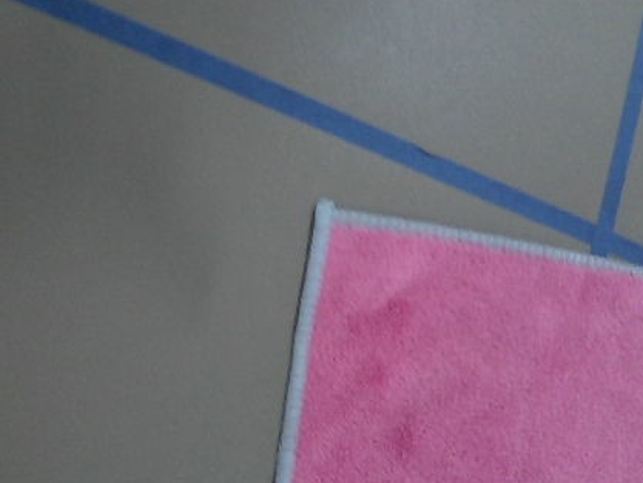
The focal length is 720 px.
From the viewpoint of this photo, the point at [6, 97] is 237 millimetres away.
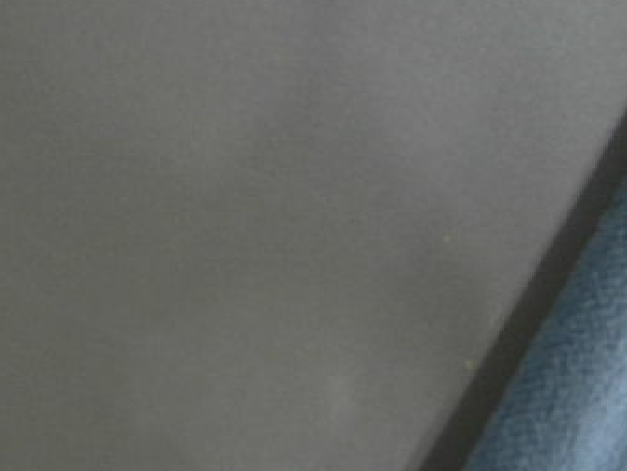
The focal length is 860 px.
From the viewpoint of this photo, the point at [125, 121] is 138 millimetres away.
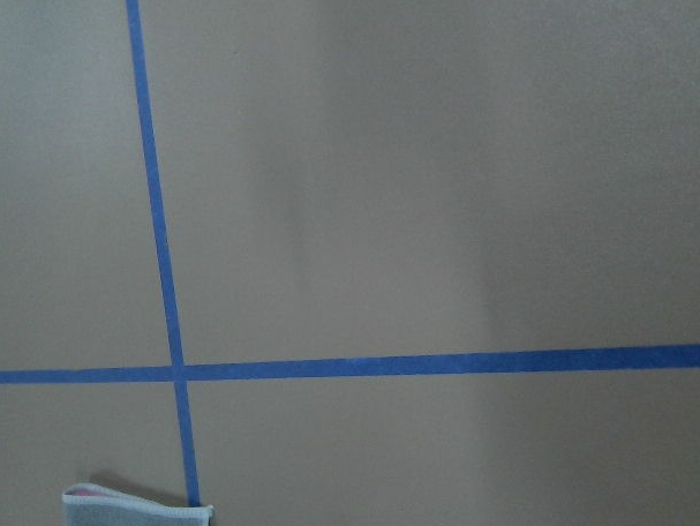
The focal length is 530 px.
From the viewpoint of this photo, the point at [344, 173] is 290 millimetres away.
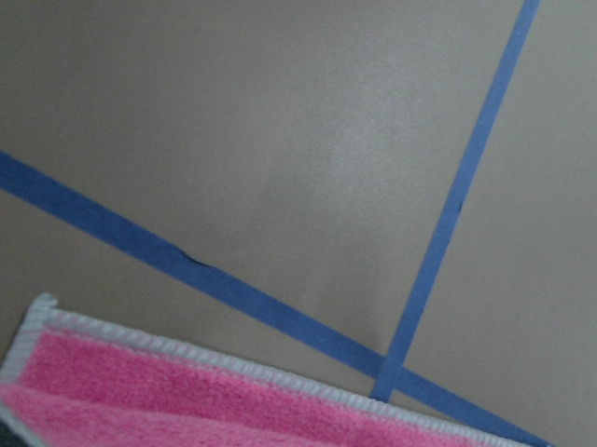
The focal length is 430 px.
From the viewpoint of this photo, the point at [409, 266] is 194 millimetres away.
